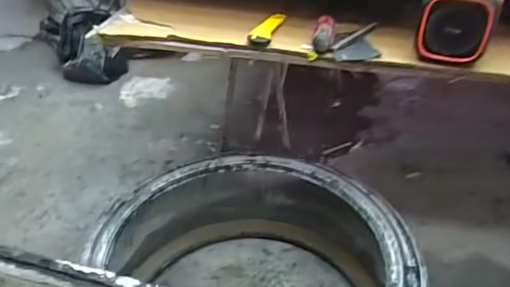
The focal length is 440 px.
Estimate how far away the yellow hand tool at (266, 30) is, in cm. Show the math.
Edge pixels: (276, 13), (254, 46)
Actual size across the view ≈ 6.7 cm
Size in the image = √((276 − 254)² + (46 − 13)²) = 40 px
Distance = focal length × actual size ÷ size in the image = 440 × 6.7 ÷ 40 = 73.7 cm
